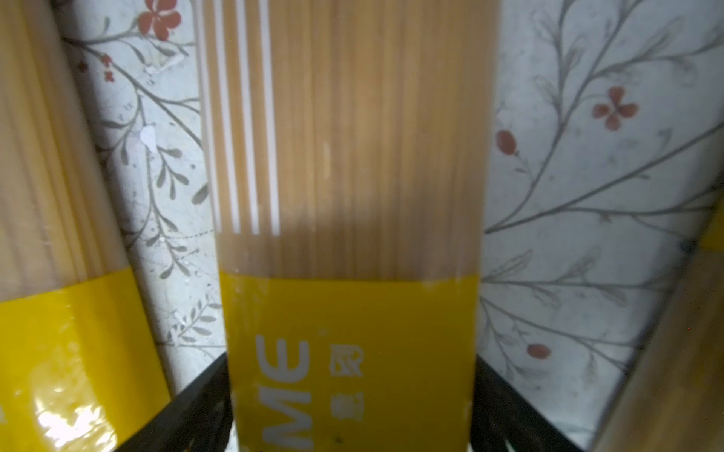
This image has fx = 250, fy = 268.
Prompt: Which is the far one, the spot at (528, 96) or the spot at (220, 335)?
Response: spot at (220, 335)

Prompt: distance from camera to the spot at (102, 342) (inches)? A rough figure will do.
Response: 3

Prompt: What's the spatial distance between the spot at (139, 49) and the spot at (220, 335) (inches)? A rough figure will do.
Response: 4

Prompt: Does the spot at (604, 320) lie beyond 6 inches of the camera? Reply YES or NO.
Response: NO

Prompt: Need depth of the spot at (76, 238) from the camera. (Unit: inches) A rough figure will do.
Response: 3

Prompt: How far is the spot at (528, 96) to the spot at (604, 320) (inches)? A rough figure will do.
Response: 3

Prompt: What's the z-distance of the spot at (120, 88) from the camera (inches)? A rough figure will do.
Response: 4

